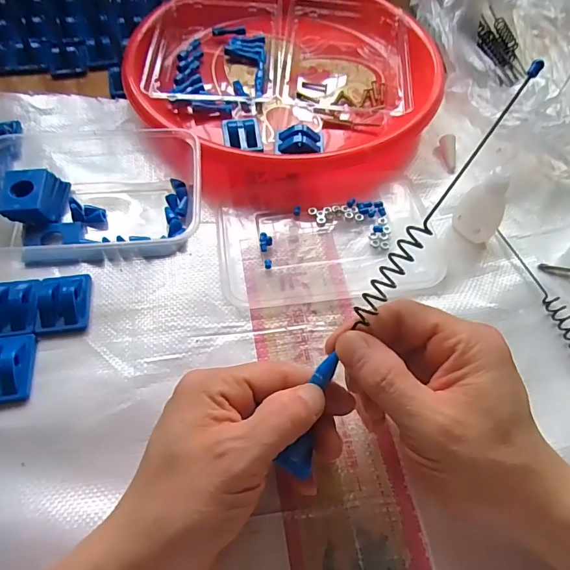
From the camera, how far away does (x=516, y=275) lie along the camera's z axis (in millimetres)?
338

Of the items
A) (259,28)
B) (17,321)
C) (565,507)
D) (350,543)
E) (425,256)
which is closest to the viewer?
(565,507)

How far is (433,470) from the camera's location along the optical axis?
0.193m

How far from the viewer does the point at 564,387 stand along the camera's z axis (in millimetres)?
292

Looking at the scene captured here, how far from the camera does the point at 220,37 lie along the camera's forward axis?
1.599ft

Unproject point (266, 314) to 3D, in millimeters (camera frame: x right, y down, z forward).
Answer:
(-13, 21, 314)

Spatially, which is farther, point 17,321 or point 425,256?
point 425,256

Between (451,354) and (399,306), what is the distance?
3.4cm

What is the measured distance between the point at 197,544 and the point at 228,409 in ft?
0.183

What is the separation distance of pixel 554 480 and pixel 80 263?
12.80 inches

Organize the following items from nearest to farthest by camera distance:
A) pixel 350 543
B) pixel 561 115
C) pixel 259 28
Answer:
pixel 350 543, pixel 561 115, pixel 259 28

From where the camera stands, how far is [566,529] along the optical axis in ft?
0.617

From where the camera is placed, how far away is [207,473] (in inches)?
6.99

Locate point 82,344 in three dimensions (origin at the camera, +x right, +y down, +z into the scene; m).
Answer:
(-0.138, 0.041, 0.298)

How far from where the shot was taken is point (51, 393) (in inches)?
11.04

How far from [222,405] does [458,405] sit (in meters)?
0.107

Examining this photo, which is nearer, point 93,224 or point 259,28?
point 93,224

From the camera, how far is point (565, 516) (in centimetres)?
18.7

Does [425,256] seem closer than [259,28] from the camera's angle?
Yes

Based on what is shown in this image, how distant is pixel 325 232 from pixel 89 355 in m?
0.196

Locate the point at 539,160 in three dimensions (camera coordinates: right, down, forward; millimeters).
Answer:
(232, -114, 399)

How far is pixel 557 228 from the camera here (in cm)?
36.8

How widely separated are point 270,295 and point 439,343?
141 mm
